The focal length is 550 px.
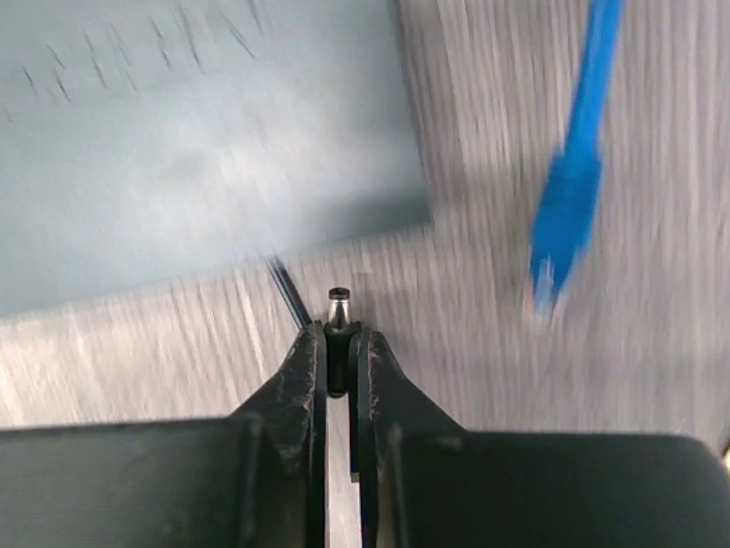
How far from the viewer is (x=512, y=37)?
0.129 m

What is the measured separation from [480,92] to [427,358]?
0.072m

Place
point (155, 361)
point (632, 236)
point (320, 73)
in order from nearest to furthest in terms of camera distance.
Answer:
point (320, 73) < point (632, 236) < point (155, 361)

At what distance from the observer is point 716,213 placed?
0.448 ft

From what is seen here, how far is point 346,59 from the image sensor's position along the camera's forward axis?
111 mm

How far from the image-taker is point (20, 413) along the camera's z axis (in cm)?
17.2

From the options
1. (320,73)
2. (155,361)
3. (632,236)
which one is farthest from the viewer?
(155,361)

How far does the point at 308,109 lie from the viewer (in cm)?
11.3

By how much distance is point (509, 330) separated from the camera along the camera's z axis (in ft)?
0.492

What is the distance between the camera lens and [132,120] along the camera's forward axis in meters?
0.114

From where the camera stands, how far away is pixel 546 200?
0.449 ft

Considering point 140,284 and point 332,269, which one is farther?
point 332,269

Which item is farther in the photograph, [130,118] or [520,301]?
[520,301]

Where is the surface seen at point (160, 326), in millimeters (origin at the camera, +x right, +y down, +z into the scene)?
(-60, 15, 159)

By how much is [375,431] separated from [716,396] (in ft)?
0.387

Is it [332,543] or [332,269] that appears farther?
[332,543]

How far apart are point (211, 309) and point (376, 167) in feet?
0.226

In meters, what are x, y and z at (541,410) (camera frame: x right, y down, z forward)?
(0.050, 0.039, 0.156)

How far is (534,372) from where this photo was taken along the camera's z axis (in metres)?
0.153

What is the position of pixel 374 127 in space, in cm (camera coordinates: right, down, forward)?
(0.2, -3.0, 11.4)

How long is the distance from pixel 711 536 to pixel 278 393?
74mm

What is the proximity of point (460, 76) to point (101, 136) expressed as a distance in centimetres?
8.3

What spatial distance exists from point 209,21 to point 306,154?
0.032 m
